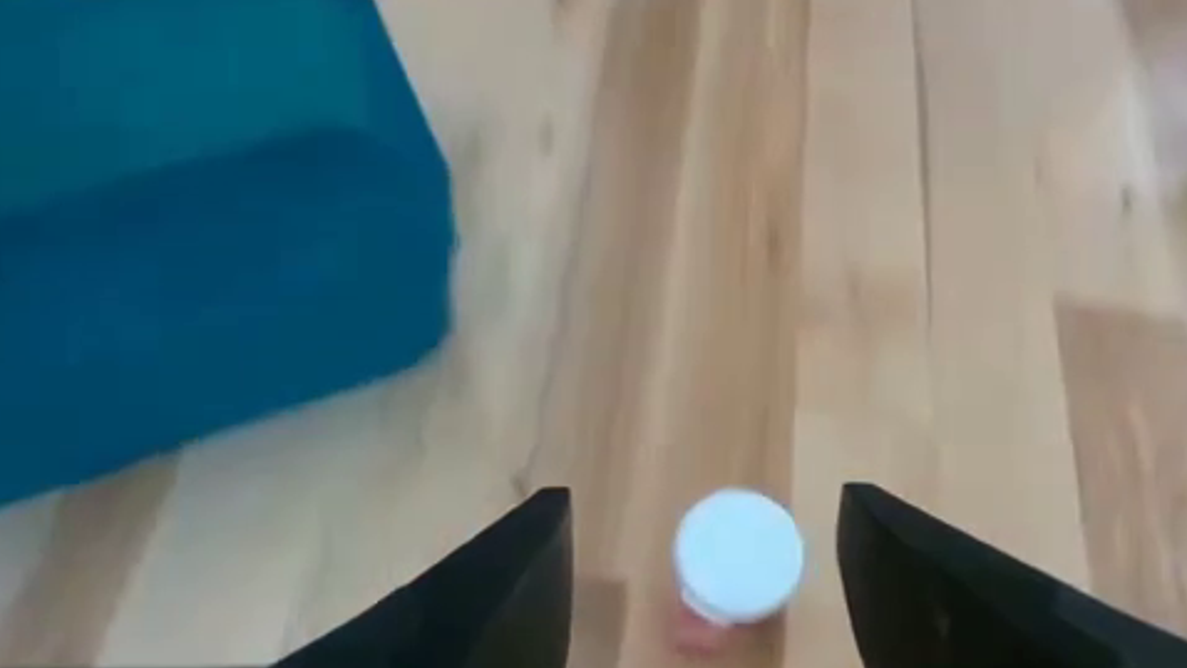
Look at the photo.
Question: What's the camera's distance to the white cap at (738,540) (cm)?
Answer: 17.3 centimeters

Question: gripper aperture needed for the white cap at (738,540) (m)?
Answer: 0.027 meters

